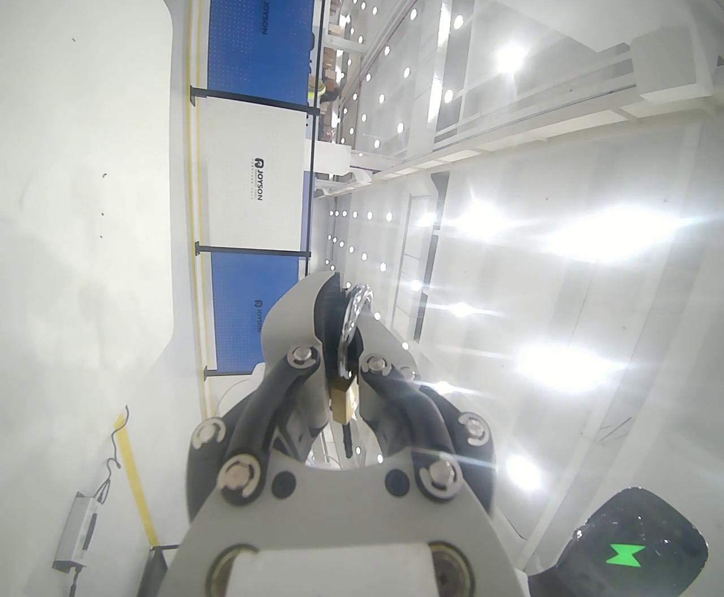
Q: I want the one farther from the camera, the spot at pixel [77, 449] or the spot at pixel [121, 186]. Tell me briefly.
A: That would be the spot at pixel [121, 186].
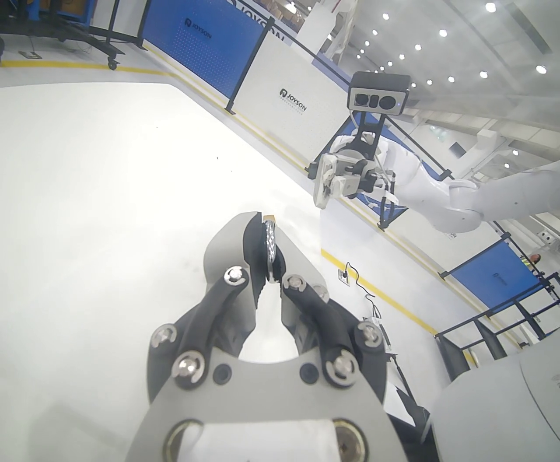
Q: I want the one farther from the camera, the spot at pixel [459, 308] or the spot at pixel [383, 114]. Tell me briefly.
A: That would be the spot at pixel [459, 308].
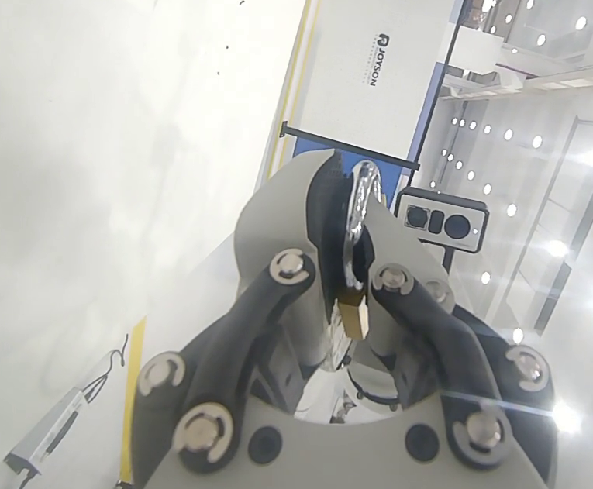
Q: I want the one farther from the camera, the spot at pixel [590, 92] or the spot at pixel [389, 126]. Tell me briefly.
A: That would be the spot at pixel [590, 92].
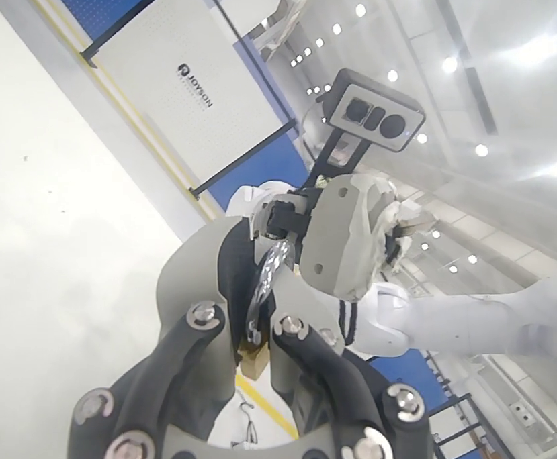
Q: I want the one farther from the camera, the spot at pixel [267, 434] or the spot at pixel [487, 216]. Tell me briefly.
A: That would be the spot at pixel [487, 216].
